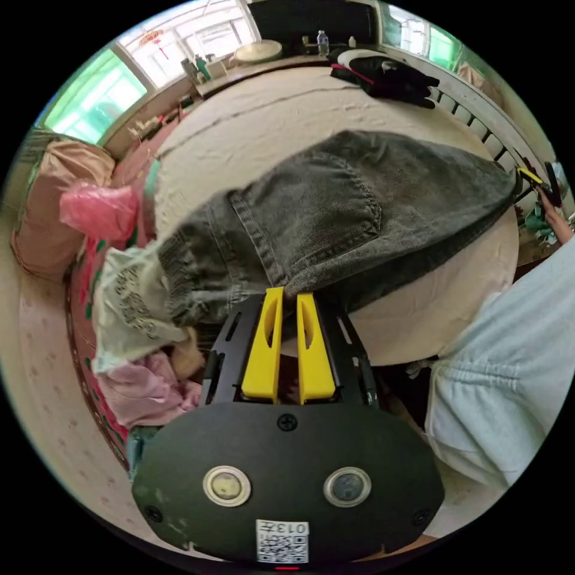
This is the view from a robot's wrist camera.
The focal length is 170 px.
| the spot at 401,311 camera distance (inches) | 11.7 |
| the spot at 381,356 distance from viewpoint (inches) | 11.6 |
| closer to viewer the spot at 409,353 vs the spot at 153,192 | spot at 409,353 |
| z offset the spot at 166,319 from the spot at 374,326 (inches) | 5.0 |
